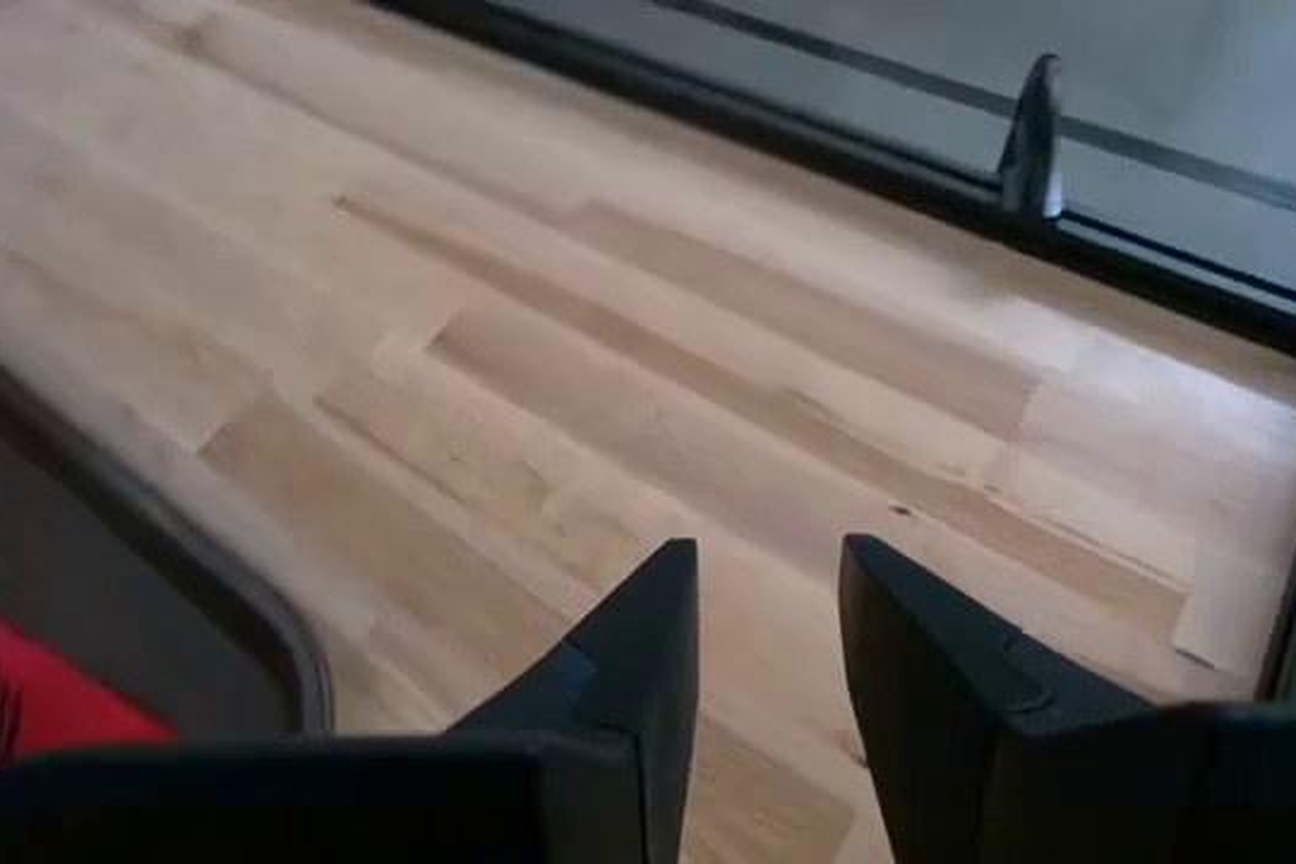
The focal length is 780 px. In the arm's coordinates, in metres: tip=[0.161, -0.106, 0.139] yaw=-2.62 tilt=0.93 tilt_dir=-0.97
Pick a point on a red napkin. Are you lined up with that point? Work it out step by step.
Red napkin: pixel (78, 711)
Spot straight below the gripper: (778, 762)
Offset right in the image ~ -0.226 m
Offset up in the image ~ 0.014 m
Image right, in the arm's axes = (cos(yaw), sin(yaw)) = (cos(-2.62), sin(-2.62)) = (-0.867, -0.498)
Image up, in the arm's axes = (-sin(yaw), cos(yaw)) = (0.498, -0.867)
Move = offset right * image right + offset up * image up = -0.226 * (-0.867, -0.498) + 0.014 * (0.498, -0.867) = (0.203, 0.100) m
Goal = tip + move = (0.161, -0.106) + (0.203, 0.100) = (0.364, -0.006) m
Distance to move = sqrt(0.203**2 + 0.100**2) = 0.226 m
Lined up (within 0.02 m)? 0.226 >= 0.02, so no
